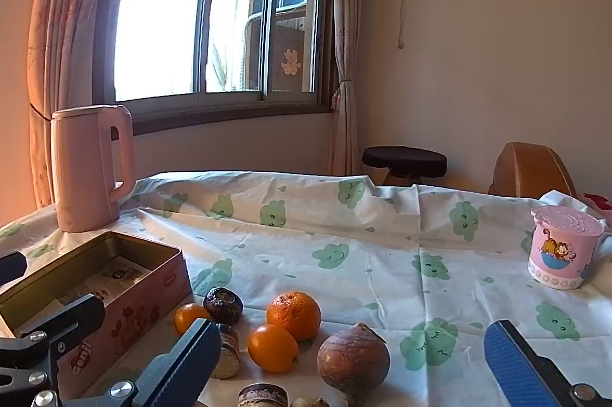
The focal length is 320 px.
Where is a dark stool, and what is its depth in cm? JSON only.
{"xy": [403, 162], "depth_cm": 204.9}
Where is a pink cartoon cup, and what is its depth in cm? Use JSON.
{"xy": [564, 254], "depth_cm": 32.1}
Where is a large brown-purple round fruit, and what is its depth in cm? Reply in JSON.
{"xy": [352, 363], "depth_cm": 18.9}
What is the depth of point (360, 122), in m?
2.614
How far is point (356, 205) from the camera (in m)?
0.473
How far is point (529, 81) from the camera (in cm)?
193.1
